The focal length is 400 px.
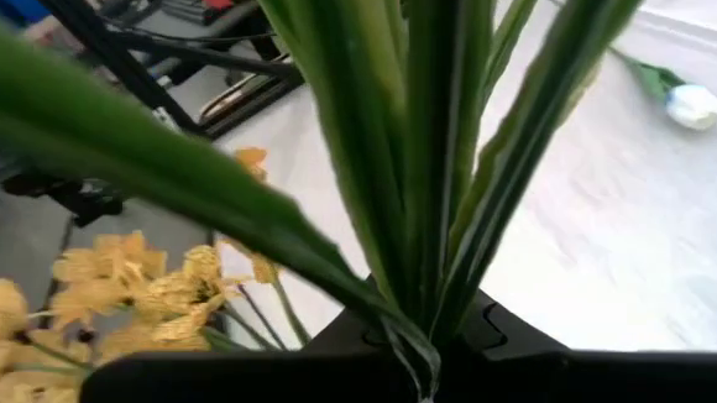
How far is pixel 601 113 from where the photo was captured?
431mm

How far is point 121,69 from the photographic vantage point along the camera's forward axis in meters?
0.647

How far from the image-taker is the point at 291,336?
1.422 ft

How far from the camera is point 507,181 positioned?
0.072 meters

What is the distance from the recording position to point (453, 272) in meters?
0.075

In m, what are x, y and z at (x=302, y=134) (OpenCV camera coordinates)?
(-0.093, -0.113, 0.673)

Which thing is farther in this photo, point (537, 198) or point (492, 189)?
point (537, 198)

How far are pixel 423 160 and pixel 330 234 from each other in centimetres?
43.6

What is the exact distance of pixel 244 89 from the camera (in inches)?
32.50

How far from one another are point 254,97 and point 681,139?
2.267 feet

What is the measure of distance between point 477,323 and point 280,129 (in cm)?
68.7

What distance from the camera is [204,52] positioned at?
26.51 inches

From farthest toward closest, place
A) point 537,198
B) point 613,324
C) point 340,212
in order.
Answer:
point 340,212, point 537,198, point 613,324

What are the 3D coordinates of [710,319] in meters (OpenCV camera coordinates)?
(0.254, 0.085, 0.276)

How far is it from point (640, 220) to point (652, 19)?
0.313m

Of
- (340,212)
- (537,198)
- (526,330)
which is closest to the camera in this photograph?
(526,330)

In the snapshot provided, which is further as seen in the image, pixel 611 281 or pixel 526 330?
pixel 611 281

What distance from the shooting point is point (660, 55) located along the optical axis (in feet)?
1.458

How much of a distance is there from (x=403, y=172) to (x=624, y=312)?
1.046 ft

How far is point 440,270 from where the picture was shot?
7.6 centimetres

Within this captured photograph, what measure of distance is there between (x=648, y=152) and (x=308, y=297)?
0.384 meters

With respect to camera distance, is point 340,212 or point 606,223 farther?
point 340,212

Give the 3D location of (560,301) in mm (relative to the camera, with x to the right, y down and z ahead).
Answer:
(172, 84, 330)
